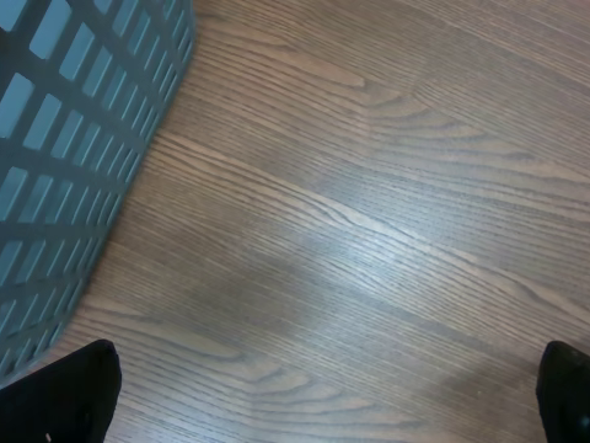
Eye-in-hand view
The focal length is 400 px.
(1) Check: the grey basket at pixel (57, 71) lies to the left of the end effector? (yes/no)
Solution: Yes.
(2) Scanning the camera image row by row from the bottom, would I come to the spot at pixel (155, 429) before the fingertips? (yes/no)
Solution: Yes.
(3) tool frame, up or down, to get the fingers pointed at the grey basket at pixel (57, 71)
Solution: Up.
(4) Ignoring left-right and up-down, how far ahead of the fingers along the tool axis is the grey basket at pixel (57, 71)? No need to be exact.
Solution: 0.12 metres.
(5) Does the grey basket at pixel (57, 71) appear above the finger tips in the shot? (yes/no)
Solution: Yes.
